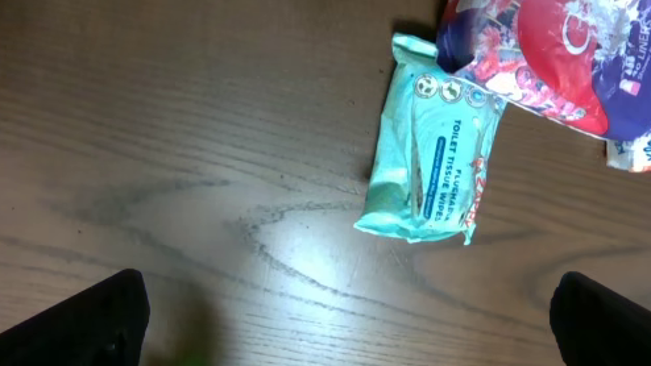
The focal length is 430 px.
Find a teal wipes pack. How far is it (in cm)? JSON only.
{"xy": [442, 113], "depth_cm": 24.7}
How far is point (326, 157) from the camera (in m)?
0.282
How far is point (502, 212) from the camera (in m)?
0.300
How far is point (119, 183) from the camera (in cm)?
27.9
